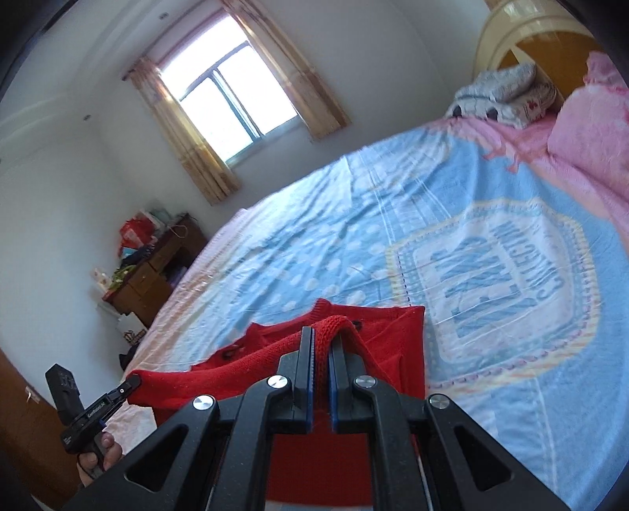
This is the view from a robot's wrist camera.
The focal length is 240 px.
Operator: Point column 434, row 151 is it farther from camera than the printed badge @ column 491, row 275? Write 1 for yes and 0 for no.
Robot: 1
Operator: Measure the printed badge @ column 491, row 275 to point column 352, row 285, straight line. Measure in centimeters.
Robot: That's roughly 21.5 cm.
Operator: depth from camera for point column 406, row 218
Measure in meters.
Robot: Roughly 0.446 m from the viewpoint.
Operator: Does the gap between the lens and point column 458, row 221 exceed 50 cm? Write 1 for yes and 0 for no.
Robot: 0
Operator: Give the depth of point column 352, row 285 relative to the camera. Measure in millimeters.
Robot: About 385 mm.
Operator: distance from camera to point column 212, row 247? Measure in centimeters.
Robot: The depth is 113.6 cm.
